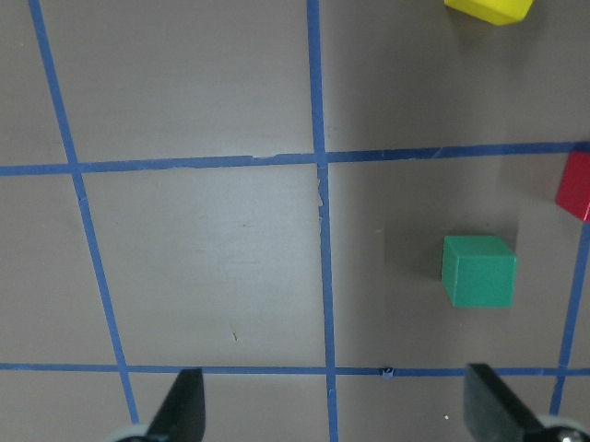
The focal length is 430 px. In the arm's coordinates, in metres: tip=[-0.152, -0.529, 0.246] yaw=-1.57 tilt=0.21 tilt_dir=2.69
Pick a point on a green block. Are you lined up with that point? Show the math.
Green block: pixel (477, 262)
Spot straight below the gripper: (336, 202)
Gap right in the picture ≈ 0.119 m
Gap up in the picture ≈ -0.040 m
Picture right, in the arm's axes = (cos(yaw), sin(yaw)) = (cos(-1.57), sin(-1.57)) = (0.001, -1.000)
Picture up, in the arm's axes = (-sin(yaw), cos(yaw)) = (1.000, 0.001)
Move = gap right · picture right + gap up · picture up = 0.119 · (0.001, -1.000) + (-0.040) · (1.000, 0.001) = (-0.040, -0.119) m
Target = tip + move = (-0.152, -0.529) + (-0.040, -0.119) = (-0.192, -0.648) m
Distance to move = √((-0.040)² + (-0.119)²) = 0.126 m
Lined up (within 0.02 m)? 0.126 ≥ 0.02, so no
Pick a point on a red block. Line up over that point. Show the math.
Red block: pixel (574, 188)
Spot straight below the gripper: (336, 202)
Gap right in the picture ≈ 0.198 m
Gap up in the picture ≈ 0.019 m
Picture right, in the arm's axes = (cos(yaw), sin(yaw)) = (cos(-1.57), sin(-1.57)) = (0.001, -1.000)
Picture up, in the arm's axes = (-sin(yaw), cos(yaw)) = (1.000, 0.001)
Move = gap right · picture right + gap up · picture up = 0.198 · (0.001, -1.000) + 0.019 · (1.000, 0.001) = (0.019, -0.198) m
Target = tip + move = (-0.152, -0.529) + (0.019, -0.198) = (-0.133, -0.727) m
Distance to move = √(0.019² + (-0.198)²) = 0.199 m
Lined up already (within 0.02 m)? 0.199 ≥ 0.02, so no
